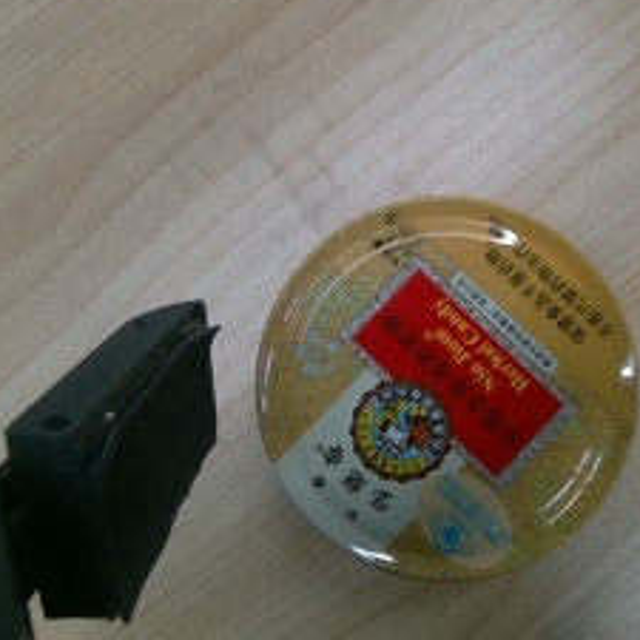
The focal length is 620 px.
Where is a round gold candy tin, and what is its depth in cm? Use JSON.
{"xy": [448, 385], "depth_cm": 11.6}
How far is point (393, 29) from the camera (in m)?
0.145
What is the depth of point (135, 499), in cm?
7.0
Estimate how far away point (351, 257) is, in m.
0.120
